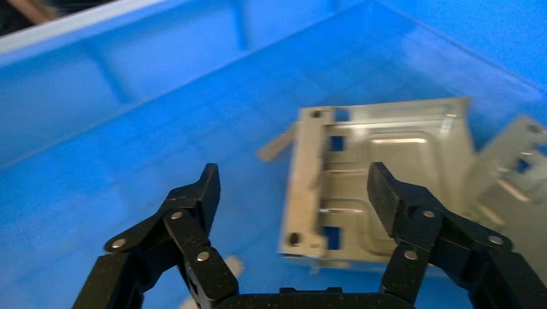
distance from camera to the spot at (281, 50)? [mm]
about 305 millimetres
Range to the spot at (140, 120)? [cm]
about 26.6 centimetres
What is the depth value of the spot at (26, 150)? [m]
about 0.247 metres
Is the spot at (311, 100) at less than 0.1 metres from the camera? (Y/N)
N
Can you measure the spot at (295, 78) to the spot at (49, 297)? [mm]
about 262 millimetres
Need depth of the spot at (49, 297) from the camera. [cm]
about 18.5 centimetres
